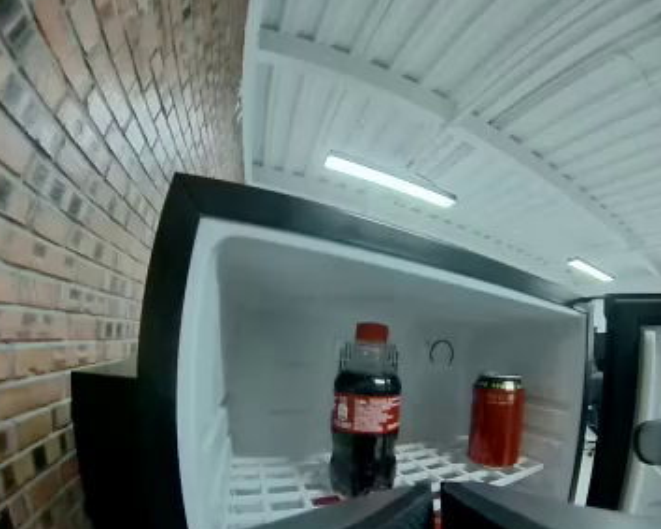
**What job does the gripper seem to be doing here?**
It seems to be taking a drink out of the fridge or putting one in.

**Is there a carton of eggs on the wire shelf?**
No, there isn't a carton of eggs on the shelf.

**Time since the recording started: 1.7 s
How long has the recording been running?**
The recording has been running for 1.7 seconds.

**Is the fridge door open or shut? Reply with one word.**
Open

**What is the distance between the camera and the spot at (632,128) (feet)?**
4

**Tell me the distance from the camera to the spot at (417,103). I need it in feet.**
6

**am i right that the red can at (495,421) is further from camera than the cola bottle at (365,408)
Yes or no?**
Yes

